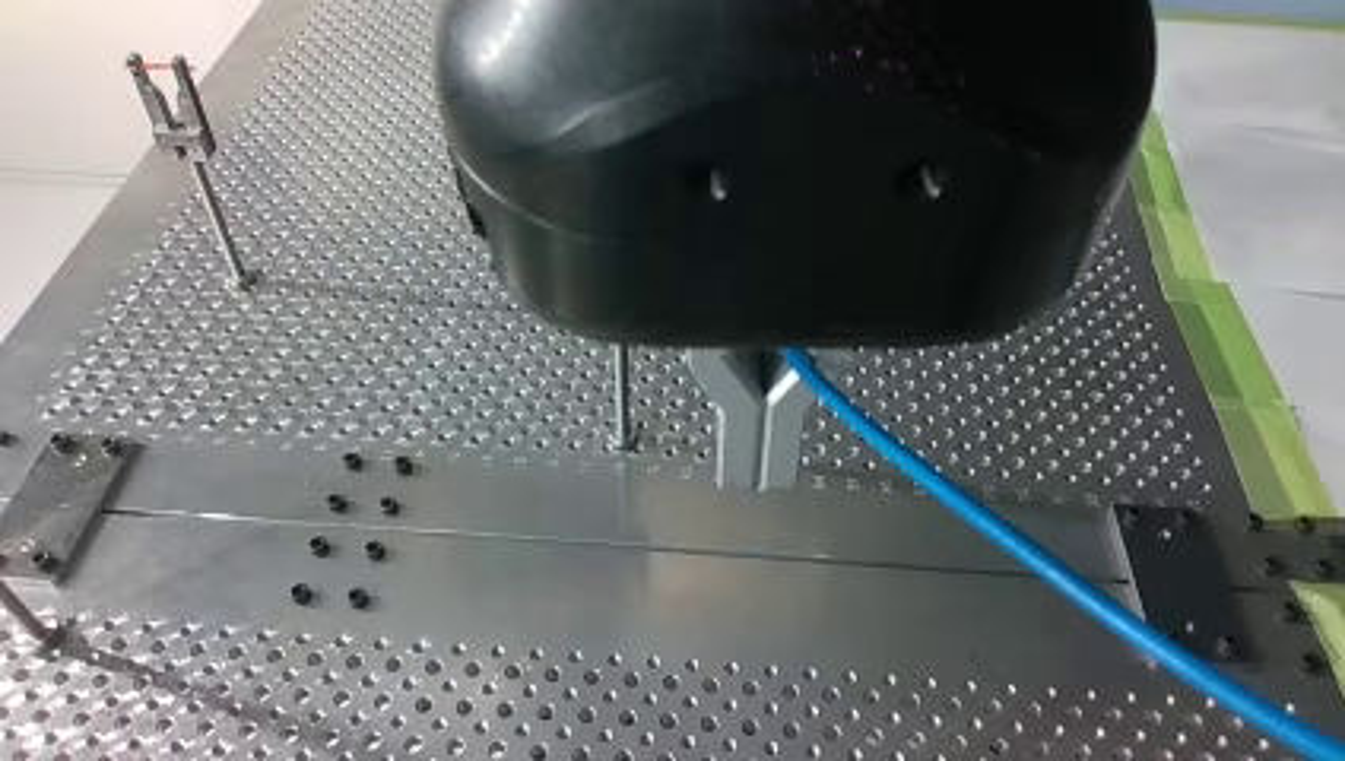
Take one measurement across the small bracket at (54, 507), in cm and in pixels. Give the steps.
Actual size: about 9.1 cm
Endpoints: (17, 575), (93, 439)
Size in pixels = sqrt((93 - 17)^2 + (575 - 439)^2) = 156 px
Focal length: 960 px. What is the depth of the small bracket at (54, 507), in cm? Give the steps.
Distance from the camera = focal length * actual size / size in pixels = 960 * 9.1 / 156 = 56.0 cm
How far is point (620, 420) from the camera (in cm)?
57.4
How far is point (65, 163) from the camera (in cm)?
184.1
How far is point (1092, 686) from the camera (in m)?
0.49
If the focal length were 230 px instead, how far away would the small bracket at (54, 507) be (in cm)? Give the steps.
Distance from the camera = focal length * actual size / size in pixels = 230 * 9.1 / 156 = 13.4 cm
